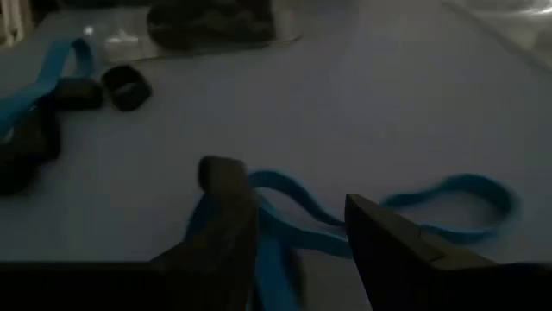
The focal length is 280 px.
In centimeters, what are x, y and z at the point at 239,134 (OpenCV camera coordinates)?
(-3.1, -1.8, 22.0)

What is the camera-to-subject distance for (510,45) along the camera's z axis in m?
0.30

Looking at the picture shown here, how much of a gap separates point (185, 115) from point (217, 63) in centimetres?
8.4

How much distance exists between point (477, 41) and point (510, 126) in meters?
0.14

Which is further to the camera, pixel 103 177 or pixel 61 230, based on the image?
pixel 103 177

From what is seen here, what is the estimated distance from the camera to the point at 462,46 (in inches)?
11.89

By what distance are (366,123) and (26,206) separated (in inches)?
9.66

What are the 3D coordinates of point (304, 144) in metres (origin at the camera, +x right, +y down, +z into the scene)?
(0.019, -0.009, 0.211)

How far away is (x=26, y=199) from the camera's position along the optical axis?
184mm

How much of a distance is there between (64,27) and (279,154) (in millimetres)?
359

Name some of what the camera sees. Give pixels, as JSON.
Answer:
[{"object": "teal band", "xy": [398, 199]}]

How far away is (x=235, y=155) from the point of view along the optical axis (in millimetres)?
205

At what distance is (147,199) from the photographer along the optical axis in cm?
18.2

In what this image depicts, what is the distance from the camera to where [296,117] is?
23.1cm

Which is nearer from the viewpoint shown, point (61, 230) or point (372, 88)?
point (61, 230)

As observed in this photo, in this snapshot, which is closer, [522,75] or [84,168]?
[84,168]

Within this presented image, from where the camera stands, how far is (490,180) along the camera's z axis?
0.17 meters

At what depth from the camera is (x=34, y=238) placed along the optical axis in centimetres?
16.5
